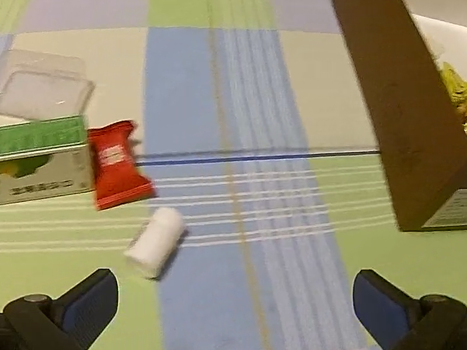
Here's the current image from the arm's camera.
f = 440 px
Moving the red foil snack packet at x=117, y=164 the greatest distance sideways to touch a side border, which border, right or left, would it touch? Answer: Right
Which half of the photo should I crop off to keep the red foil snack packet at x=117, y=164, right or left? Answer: Right
